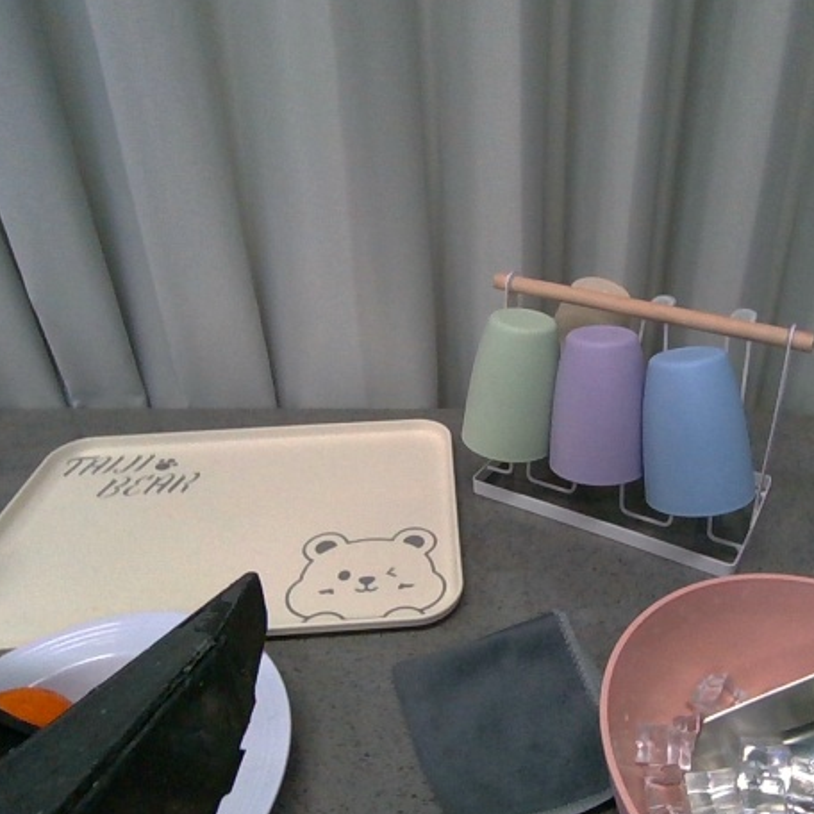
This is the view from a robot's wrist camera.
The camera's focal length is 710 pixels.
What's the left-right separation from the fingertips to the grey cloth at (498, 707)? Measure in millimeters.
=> 1 to the left
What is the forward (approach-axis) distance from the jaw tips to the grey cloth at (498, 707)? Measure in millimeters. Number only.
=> 212
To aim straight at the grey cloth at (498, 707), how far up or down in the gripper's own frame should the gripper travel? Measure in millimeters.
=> 289 down
